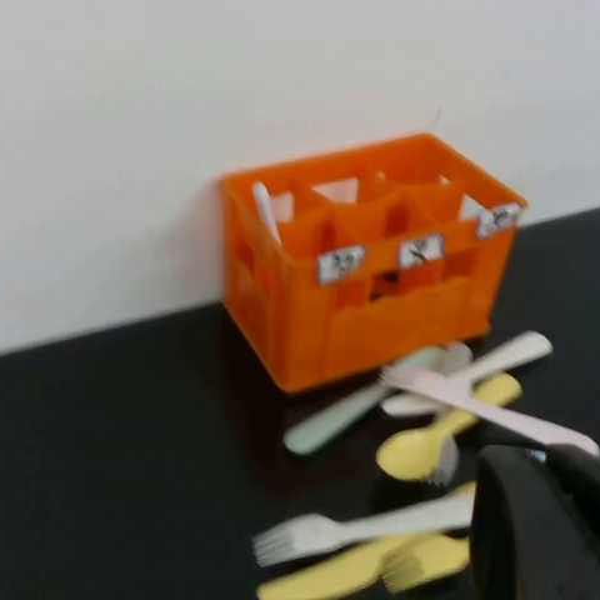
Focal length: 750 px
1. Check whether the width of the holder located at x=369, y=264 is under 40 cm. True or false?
true
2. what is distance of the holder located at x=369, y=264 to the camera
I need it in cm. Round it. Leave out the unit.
52
